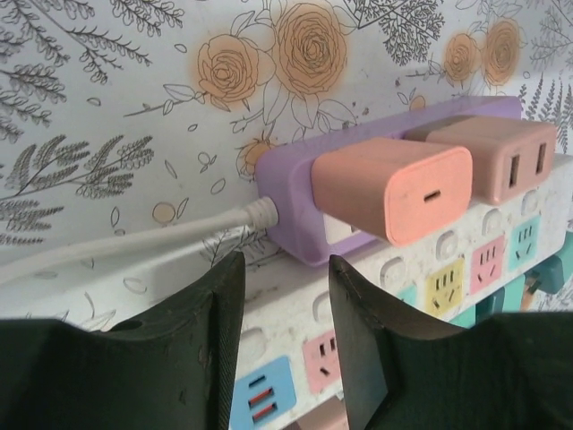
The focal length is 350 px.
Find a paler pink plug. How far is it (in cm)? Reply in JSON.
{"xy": [500, 158], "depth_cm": 12.4}
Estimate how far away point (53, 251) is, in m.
0.13
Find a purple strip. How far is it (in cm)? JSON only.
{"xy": [290, 193], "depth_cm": 13.8}
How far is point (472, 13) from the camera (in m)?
0.20
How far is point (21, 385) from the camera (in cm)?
3.2
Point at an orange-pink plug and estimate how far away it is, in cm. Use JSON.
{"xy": [403, 189], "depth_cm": 10.9}
